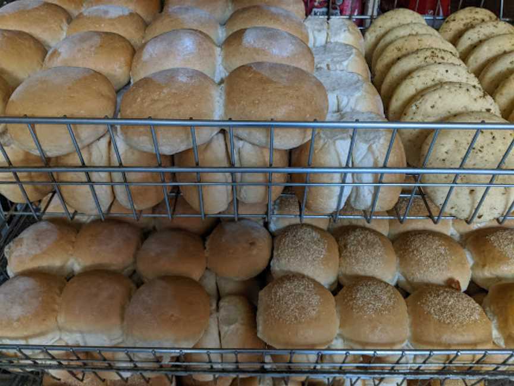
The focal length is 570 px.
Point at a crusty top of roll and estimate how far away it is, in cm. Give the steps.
Pixel: (168, 313)
Edge pixels: (125, 326), (208, 301)
Size in pixels = sqrt((208 - 125)^2 + (326 - 301)^2) = 87 px
True size ≈ 10.2 cm
Depth = focal length * true size / size in pixels = 570 * 10.2 / 87 = 66.8 cm
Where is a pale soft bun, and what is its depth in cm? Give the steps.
Pixel: (60, 103)
Edge pixels: (8, 128), (112, 88)
Size in pixels = sqrt((112 - 8)^2 + (128 - 88)^2) = 111 px
True size ≈ 11.2 cm
Depth = focal length * true size / size in pixels = 570 * 11.2 / 111 = 57.5 cm
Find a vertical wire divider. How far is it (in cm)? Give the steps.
Pixel: (50, 173)
Edge pixels: (25, 115), (70, 220)
Size in pixels = sqrt((70 - 25)^2 + (220 - 115)^2) = 114 px
True size ≈ 11.3 cm
Depth = focal length * true size / size in pixels = 570 * 11.3 / 114 = 56.5 cm
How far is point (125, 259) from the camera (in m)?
0.751
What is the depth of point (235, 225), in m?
0.769
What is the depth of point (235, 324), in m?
0.716
